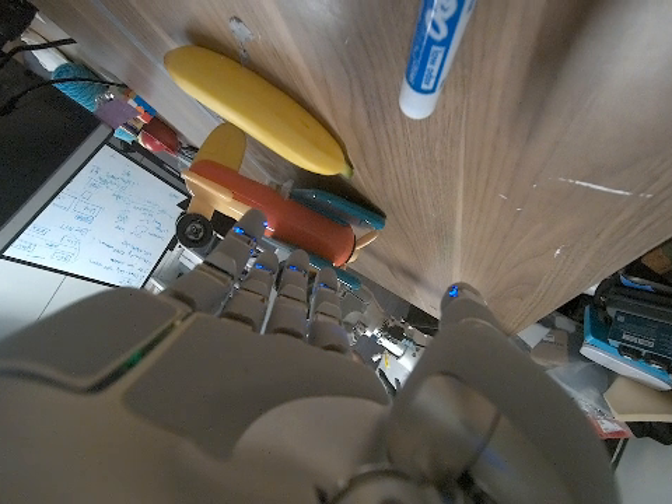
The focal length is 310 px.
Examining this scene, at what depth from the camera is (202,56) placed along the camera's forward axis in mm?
247

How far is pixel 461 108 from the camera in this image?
0.508 ft

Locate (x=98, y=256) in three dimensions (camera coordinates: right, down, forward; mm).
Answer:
(-1485, 32, 2020)

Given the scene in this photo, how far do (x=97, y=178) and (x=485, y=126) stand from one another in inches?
88.61

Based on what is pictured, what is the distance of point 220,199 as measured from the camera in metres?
0.383

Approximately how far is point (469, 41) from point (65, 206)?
2.286 meters

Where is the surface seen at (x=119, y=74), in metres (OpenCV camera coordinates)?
(-0.355, -0.269, 0.535)

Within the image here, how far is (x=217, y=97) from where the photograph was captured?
0.244m

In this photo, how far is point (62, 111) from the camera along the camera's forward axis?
585 millimetres

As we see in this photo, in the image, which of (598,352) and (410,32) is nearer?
(410,32)

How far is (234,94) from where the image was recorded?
240 mm

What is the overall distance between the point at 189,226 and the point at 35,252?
80.13 inches

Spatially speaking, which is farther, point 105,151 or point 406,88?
point 105,151

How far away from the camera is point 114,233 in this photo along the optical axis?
203.2 cm

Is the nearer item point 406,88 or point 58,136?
point 406,88

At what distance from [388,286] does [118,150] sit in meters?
1.802

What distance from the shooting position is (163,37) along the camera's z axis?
0.291 meters
